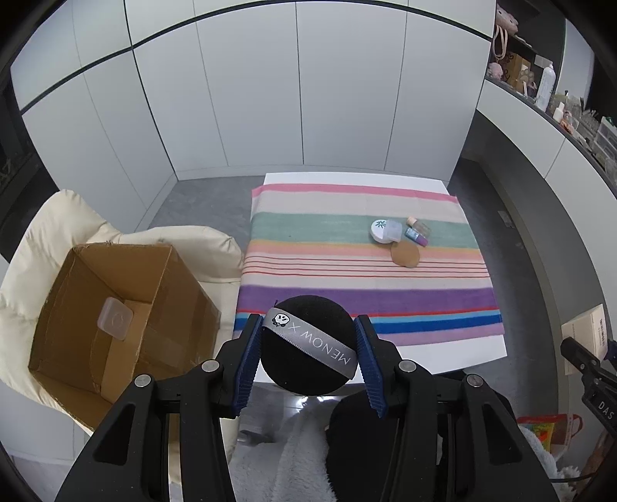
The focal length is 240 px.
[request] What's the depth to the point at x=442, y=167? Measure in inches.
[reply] Seen from the camera, the point at x=442, y=167 lies at a depth of 45.6in.
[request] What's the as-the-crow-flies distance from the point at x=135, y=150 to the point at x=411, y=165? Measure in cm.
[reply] In the real scene, the point at x=135, y=150 and the point at x=411, y=165 are separated by 156.6cm, point to point.
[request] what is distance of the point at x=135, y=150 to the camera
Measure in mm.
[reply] The z-distance from the camera to the point at x=135, y=150 is 956mm.
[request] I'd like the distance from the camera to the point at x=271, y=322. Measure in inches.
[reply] The z-distance from the camera to the point at x=271, y=322 is 4.4in.
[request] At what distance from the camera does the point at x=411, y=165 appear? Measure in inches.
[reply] The point at x=411, y=165 lies at roughly 47.0in from the camera.
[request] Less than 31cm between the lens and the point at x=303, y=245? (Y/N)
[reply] N
